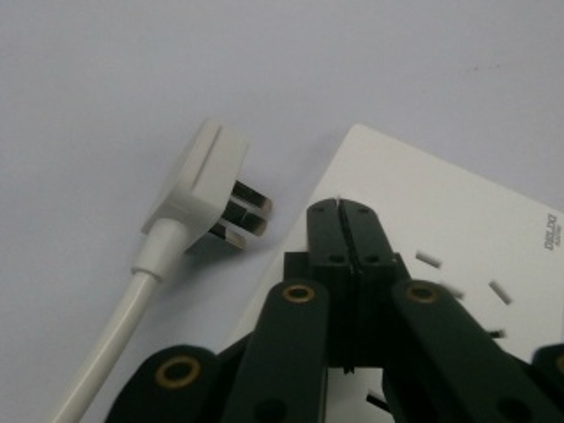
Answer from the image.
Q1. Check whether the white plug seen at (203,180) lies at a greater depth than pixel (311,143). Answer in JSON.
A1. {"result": false}

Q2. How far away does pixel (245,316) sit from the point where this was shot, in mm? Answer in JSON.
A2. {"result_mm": 86}

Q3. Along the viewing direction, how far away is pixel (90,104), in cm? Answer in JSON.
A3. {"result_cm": 16.9}

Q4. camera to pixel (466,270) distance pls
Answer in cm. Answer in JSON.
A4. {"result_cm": 11.5}

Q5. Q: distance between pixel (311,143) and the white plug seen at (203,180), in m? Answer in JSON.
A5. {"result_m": 0.069}

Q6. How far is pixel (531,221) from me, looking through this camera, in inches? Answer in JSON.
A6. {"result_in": 5.0}

